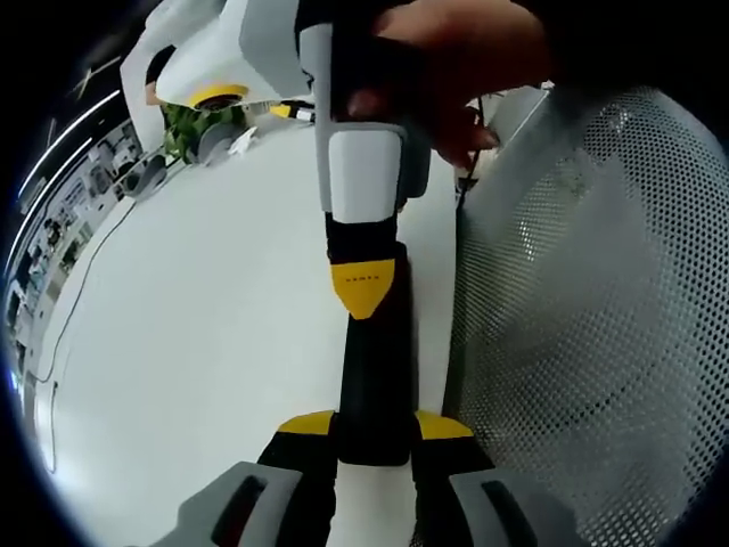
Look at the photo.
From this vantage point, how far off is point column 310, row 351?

5.8 in.

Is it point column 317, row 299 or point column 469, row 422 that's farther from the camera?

Point column 317, row 299.

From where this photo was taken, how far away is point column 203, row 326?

6.3 in.

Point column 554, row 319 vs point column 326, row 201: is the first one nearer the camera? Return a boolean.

False

